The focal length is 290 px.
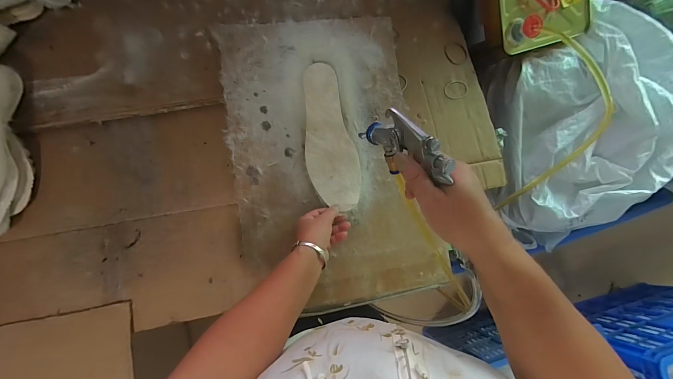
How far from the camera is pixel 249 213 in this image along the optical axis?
20.66 inches

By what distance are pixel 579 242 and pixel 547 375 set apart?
1520 millimetres

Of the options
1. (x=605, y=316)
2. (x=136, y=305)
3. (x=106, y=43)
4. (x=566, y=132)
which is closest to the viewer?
(x=136, y=305)

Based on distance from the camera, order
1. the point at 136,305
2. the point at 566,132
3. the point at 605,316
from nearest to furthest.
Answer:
the point at 136,305
the point at 566,132
the point at 605,316

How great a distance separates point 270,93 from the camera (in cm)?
55.5

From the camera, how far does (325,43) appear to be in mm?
580

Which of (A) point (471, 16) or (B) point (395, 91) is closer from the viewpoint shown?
(B) point (395, 91)

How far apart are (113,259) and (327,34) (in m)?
0.573

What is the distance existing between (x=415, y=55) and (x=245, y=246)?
1.758ft

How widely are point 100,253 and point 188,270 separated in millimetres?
147

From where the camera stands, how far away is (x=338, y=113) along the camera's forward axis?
552 mm

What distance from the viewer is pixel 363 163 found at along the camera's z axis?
55.5 cm

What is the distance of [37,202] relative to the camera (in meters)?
0.498

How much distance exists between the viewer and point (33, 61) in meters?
0.523

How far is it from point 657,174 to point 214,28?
3.124 ft

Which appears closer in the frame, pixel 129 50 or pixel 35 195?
pixel 35 195

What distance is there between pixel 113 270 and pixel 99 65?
38.1 centimetres

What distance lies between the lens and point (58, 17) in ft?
1.784

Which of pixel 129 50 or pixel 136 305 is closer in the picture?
pixel 136 305

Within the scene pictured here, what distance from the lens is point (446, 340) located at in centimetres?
103.6

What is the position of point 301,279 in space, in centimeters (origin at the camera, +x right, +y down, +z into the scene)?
(-4.7, 12.3, 39.5)

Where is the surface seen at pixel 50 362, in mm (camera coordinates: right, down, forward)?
(-474, 286, 478)

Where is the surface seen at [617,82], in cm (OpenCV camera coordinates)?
(59.8, -22.8, 61.4)
